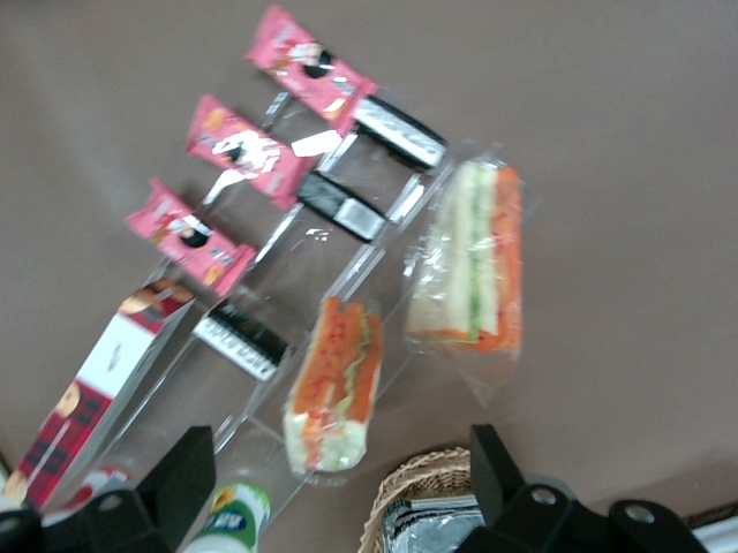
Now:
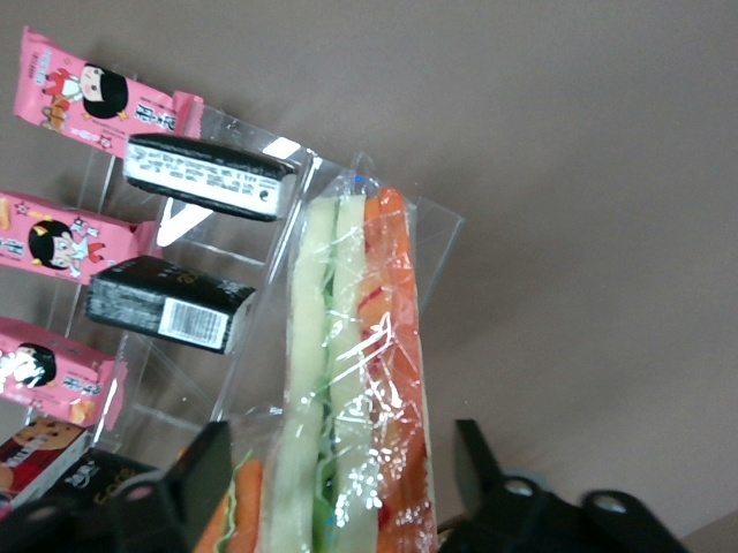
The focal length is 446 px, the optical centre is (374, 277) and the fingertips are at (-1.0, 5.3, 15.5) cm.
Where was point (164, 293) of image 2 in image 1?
[347, 194]
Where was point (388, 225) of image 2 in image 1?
[509, 185]
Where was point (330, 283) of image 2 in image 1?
[475, 205]
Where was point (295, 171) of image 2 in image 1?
[448, 144]
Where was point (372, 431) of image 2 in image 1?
[495, 278]
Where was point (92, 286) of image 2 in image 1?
[306, 177]
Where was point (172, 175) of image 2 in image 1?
[383, 125]
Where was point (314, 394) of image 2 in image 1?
[468, 251]
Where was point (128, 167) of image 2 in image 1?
[358, 113]
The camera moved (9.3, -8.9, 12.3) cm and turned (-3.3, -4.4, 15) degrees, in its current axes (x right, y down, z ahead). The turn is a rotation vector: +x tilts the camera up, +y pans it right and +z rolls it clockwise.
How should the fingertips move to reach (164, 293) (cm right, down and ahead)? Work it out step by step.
In image 1: (347, 194)
Lens distortion: small
Corrected for the turn = (347, 194) rotated by (3.3, 4.4, -15) degrees = (357, 173)
Parallax in x = 357 − 164 = 193 px
Pixels from centre = 357 − 374 = -17 px
Depth = (focal length × move right − pixels from centre × move ahead) / parallax = (446 × 9.3 − (-17) × 12.3) / 193 = (4147.8 − (-209.1)) / 193 = 4356.9 / 193 = 22.6 cm
Right of the camera = (x − centre x) × depth / focal length = (164 − 374) × 22.6 / 446 = -10.6 cm
Down from the camera = (y − centre y) × depth / focal length = (293 − 277) × 22.6 / 446 = 0.8 cm
From the fingertips = (right, down, depth) − fingertips = (-10.6, 0.8, 22.6) − (-1.0, 5.3, 15.5) = (-9.6, -4.5, 7.1) cm
Is that point where the fingertips would close? no
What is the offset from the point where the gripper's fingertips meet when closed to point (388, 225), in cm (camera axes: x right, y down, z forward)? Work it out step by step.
In image 1: (509, 185)
Lens distortion: small
Corrected for the turn = (509, 185) rotated by (3.3, 4.4, -15) degrees = (516, 118)
Parallax in x = 516 − 388 = 128 px
Pixels from centre = 516 − 374 = 142 px
Depth = (focal length × move right − pixels from centre × move ahead) / parallax = (446 × 9.3 − 142 × 12.3) / 128 = (4147.8 − 1746.6) / 128 = 2401.2 / 128 = 18.8 cm
Right of the camera = (x − centre x) × depth / focal length = (388 − 374) × 18.8 / 446 = 0.6 cm
Down from the camera = (y − centre y) × depth / focal length = (225 − 277) × 18.8 / 446 = -2.2 cm
From the fingertips = (right, down, depth) − fingertips = (0.6, -2.2, 18.8) − (-1.0, 5.3, 15.5) = (1.6, -7.5, 3.3) cm
Is that point where the fingertips would close? no
